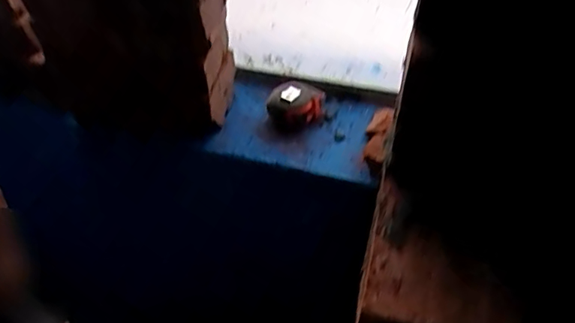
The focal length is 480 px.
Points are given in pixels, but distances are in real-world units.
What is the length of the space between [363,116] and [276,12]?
0.203m

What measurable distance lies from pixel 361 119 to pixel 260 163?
6.95 inches

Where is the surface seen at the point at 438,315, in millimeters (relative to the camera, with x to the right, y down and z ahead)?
(100, 102, 321)

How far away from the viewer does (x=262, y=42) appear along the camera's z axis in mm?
704

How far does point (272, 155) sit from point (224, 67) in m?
0.136

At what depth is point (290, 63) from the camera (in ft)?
2.369

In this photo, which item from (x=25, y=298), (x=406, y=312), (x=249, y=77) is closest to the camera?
(x=406, y=312)

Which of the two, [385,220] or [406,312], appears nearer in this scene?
[406,312]

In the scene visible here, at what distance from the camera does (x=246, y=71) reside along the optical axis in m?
0.758

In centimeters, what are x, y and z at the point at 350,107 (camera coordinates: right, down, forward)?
(9.5, -8.2, 73.7)

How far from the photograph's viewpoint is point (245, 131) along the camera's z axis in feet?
2.286

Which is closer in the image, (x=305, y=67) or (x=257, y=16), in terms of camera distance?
(x=257, y=16)

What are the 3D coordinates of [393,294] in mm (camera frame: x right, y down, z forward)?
(72, 91, 331)

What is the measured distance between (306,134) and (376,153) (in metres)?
0.108

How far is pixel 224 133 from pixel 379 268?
400 mm

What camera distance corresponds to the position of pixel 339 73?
2.325ft

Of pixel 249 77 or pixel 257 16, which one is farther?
pixel 249 77

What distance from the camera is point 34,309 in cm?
61.3

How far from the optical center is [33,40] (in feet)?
2.094

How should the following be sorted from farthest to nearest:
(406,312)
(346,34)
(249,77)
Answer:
(249,77), (346,34), (406,312)

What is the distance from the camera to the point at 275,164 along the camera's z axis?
0.666 m

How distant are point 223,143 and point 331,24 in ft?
0.758

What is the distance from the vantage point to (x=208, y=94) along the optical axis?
613mm
